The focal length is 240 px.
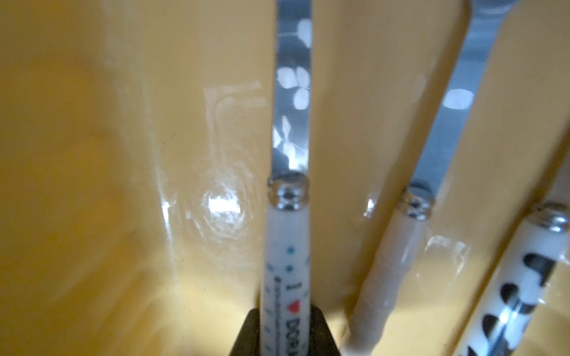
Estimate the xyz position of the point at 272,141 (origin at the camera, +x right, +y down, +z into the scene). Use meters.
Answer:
(-0.003, -0.009, 0.064)

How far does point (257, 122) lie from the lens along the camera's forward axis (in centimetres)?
6.3

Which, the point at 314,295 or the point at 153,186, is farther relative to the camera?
the point at 314,295

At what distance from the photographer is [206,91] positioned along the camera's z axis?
0.06 meters

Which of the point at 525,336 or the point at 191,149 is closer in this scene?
the point at 191,149

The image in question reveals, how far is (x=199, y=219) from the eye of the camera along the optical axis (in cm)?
7.7

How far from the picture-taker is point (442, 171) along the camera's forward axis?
0.07 meters

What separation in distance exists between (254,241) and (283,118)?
0.04m

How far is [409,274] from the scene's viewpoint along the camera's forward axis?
0.280 ft

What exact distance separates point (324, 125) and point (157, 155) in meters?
0.05

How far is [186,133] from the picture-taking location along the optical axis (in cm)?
6.5

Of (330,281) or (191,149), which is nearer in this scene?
(191,149)

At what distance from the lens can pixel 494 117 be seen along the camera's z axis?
6.3 centimetres

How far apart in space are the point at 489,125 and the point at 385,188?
30mm

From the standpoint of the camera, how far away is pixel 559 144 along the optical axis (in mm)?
65

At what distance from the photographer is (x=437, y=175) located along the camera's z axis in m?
0.07

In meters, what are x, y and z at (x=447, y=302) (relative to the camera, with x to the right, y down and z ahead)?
(0.060, 0.043, 0.090)

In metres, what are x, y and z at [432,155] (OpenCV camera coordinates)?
(0.040, -0.006, 0.066)

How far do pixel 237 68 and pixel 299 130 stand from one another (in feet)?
0.07

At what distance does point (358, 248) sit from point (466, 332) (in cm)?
5.3

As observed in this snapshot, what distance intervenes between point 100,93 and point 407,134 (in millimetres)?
79
